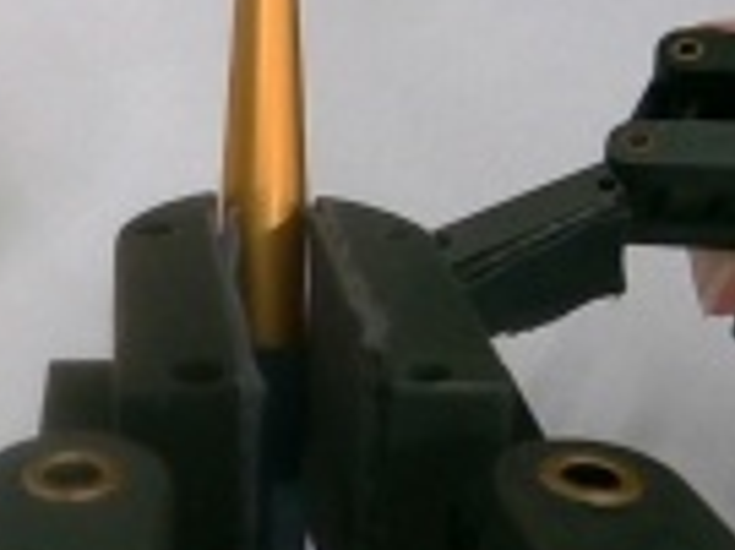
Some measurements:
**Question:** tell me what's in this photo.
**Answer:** dark gripper jaws are around a shiny gold, pen-like rod, with another dark jointed mechanism on the right against a pale background.

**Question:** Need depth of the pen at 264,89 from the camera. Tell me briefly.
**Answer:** Depth: 13.4 centimeters.

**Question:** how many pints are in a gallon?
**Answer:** 8 pints

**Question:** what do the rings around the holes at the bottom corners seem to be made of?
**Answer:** brass-coloured metal

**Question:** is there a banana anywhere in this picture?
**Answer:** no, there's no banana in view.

